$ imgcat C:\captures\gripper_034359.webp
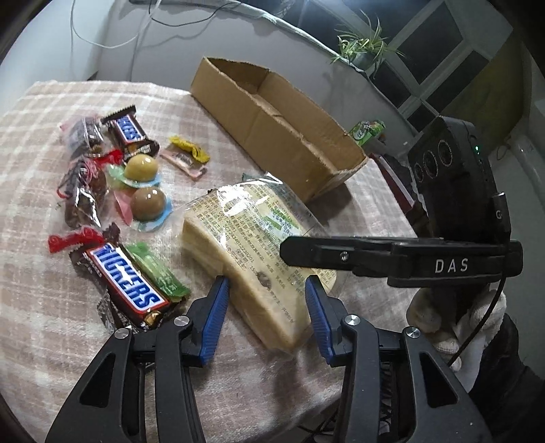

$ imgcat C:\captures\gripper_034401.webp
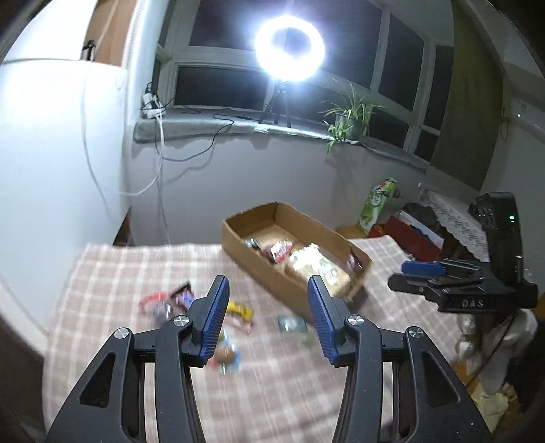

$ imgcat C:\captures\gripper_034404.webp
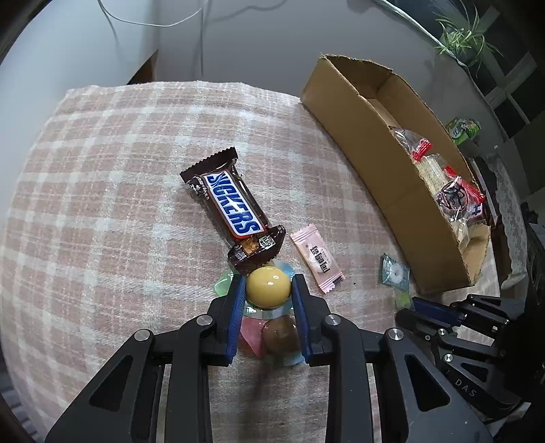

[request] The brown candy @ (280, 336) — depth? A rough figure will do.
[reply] Somewhere near 11 centimeters.
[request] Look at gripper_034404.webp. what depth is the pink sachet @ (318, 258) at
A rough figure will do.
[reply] It's roughly 14 centimeters from the lens.
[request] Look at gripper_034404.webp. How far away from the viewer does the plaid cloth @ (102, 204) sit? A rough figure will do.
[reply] I'd say 12 centimeters.
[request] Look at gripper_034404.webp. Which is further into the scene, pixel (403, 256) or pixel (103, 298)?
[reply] My answer is pixel (403, 256).
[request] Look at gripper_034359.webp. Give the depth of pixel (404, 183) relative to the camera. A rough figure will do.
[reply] Depth: 99 centimeters.
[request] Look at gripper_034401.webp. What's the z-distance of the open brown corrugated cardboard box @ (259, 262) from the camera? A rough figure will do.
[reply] Somewhere near 33 centimeters.
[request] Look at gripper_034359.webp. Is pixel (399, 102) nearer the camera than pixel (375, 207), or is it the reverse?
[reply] Pixel (375, 207), I think.
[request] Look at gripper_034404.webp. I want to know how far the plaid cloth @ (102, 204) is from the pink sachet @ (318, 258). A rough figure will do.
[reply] My estimate is 16 centimeters.
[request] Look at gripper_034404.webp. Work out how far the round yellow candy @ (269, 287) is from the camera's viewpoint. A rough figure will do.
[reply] About 11 centimeters.
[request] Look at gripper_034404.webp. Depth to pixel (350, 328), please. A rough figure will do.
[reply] Close to 7 centimeters.
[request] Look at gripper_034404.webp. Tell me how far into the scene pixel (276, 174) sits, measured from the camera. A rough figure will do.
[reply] 16 centimeters, roughly.
